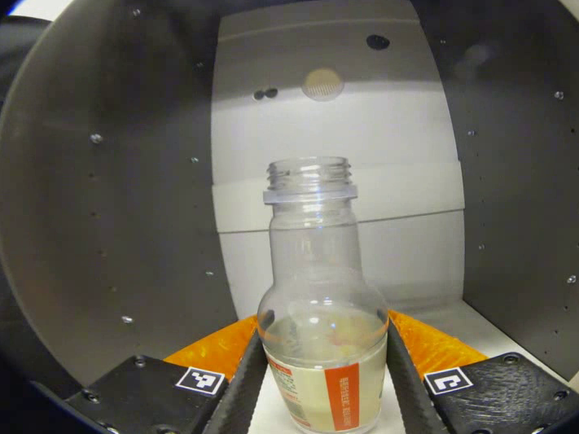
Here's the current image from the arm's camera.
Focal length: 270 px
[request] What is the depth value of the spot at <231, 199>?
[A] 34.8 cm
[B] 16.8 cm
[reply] [A]
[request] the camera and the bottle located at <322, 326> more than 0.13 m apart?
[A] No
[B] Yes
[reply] [A]
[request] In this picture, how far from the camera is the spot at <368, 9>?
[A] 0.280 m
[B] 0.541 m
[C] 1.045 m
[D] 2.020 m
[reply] [A]
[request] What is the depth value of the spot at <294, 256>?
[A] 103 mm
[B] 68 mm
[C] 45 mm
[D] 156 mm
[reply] [A]
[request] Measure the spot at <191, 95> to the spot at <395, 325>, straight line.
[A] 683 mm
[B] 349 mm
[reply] [B]
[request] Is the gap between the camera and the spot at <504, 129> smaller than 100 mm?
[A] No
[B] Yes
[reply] [A]
